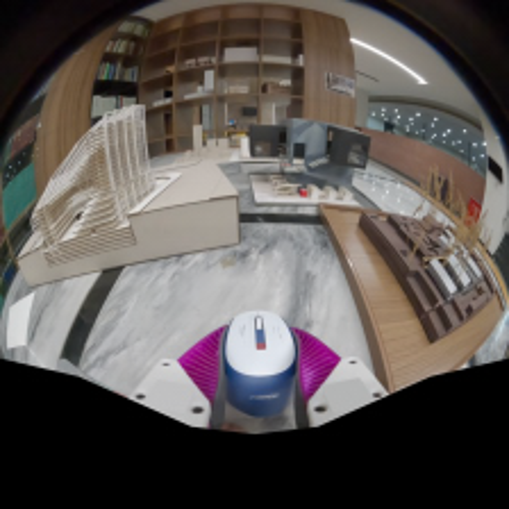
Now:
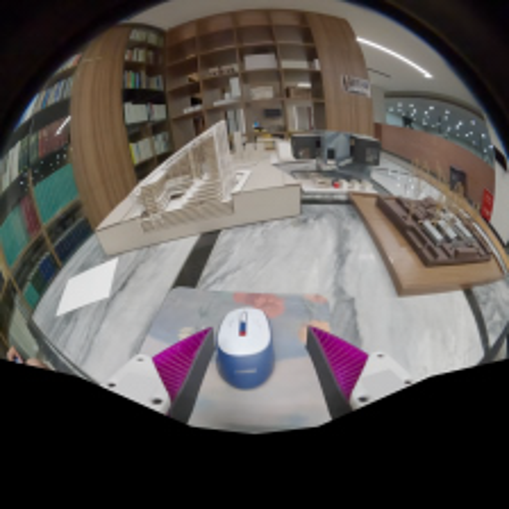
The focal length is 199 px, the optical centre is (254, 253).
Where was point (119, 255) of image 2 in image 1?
[37, 288]
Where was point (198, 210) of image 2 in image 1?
[92, 239]
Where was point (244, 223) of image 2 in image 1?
[153, 257]
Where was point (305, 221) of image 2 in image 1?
[245, 256]
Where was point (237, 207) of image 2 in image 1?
[138, 236]
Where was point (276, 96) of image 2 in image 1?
[251, 91]
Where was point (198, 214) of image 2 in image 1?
[94, 245]
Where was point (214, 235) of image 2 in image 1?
[116, 273]
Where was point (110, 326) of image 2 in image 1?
out of view
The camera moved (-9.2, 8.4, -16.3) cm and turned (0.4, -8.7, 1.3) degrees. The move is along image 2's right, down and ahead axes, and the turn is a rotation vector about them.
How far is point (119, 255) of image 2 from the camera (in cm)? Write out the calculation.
In image 1: (37, 288)
Lens distortion: too large to triangulate
Estimated depth ≈ 43.0 cm
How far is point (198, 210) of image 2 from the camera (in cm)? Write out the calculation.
In image 1: (92, 239)
Lens distortion: too large to triangulate
Estimated depth ≈ 43.3 cm
